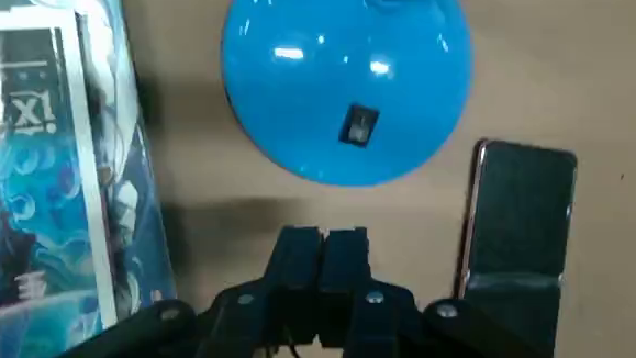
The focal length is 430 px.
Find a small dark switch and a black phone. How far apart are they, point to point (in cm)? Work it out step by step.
Small dark switch: at (356, 123), depth ≈ 19.9 cm
Black phone: at (517, 213), depth ≈ 26.1 cm
Difference across the image ≈ 11.5 cm
Depth difference = 26.1 − 19.9 = 6.2 cm
Straight-line distance = √(difference across the image² + depth difference²) = √(11.5² + 6.2²) = 13.1 cm
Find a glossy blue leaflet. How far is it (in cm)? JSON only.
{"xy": [51, 125], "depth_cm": 18.0}
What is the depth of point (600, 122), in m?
0.29
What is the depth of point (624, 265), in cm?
29.7
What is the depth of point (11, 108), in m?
0.17
